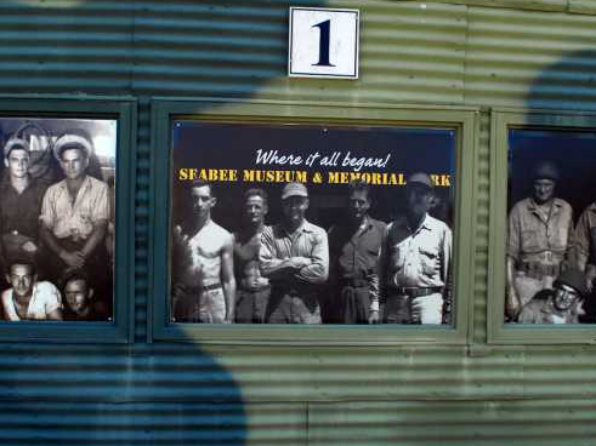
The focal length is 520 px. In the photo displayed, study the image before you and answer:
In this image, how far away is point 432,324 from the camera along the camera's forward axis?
3387 millimetres

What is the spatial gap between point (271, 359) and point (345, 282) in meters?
0.67

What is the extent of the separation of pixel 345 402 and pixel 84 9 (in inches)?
116

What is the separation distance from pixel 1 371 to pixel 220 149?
1909 millimetres

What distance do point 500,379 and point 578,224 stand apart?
115 centimetres

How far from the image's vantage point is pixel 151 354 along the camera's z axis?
321cm

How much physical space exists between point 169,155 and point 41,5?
1195mm

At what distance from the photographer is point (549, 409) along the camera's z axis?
3432mm

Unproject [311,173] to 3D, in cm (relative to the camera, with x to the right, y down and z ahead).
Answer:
(8, -31, 329)

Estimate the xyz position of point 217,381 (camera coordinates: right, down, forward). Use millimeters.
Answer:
(-498, 983, 3222)

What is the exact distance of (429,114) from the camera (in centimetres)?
329

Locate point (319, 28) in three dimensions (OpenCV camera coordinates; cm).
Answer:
(13, -121, 321)

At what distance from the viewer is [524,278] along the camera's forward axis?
3.47 metres

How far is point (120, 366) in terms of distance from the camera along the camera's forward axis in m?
3.20

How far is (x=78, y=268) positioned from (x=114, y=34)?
146 centimetres

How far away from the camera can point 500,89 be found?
337cm

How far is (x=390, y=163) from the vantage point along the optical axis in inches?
131

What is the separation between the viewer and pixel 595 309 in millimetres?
3530
